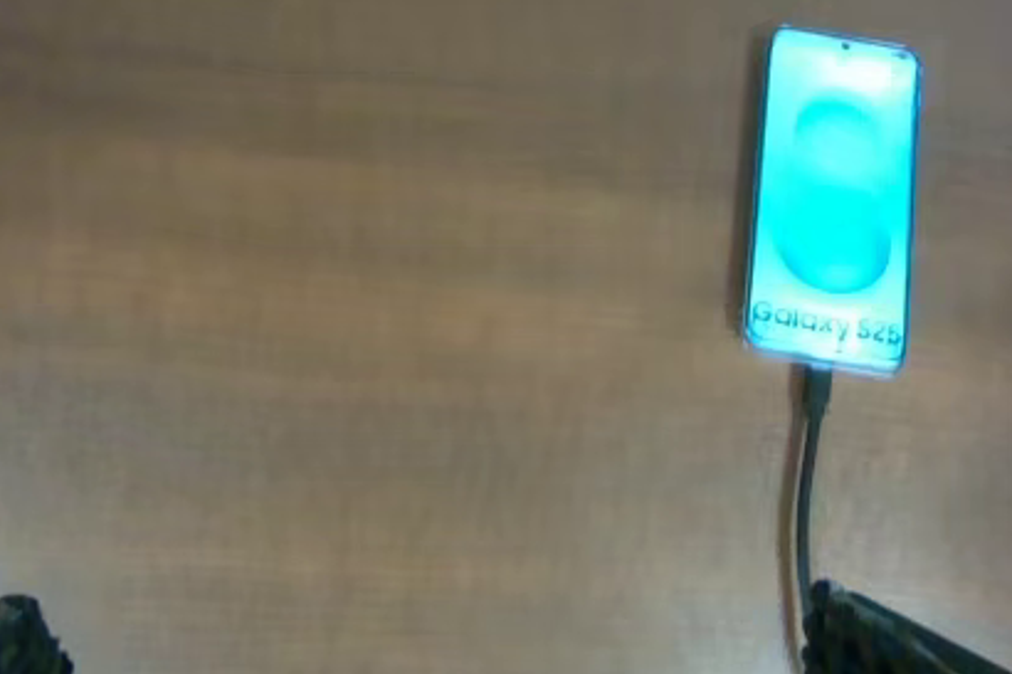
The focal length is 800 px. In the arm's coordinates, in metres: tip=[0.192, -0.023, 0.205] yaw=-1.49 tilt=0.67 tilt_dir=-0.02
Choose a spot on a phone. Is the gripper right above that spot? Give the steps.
Phone: at (840, 102)
Going straight down, the gripper lands at: (388, 559)
Error right in the picture ~ 0.193 m
Error up in the picture ~ 0.196 m
Picture right, in the arm's axes = (cos(yaw), sin(yaw)) = (cos(-1.49), sin(-1.49)) = (0.081, -0.997)
Picture up, in the arm's axes = (-sin(yaw), cos(yaw)) = (0.997, 0.081)
Move = error right * picture right + error up * picture up = 0.193 * (0.081, -0.997) + 0.196 * (0.997, 0.081) = (0.211, -0.177) m
New position = tip + move = (0.192, -0.023) + (0.211, -0.177) = (0.403, -0.200) m
Length of the move = sqrt(0.211**2 + (-0.177)**2) = 0.275 m
Lined up (within 0.02 m)? 0.275 >= 0.02, so no
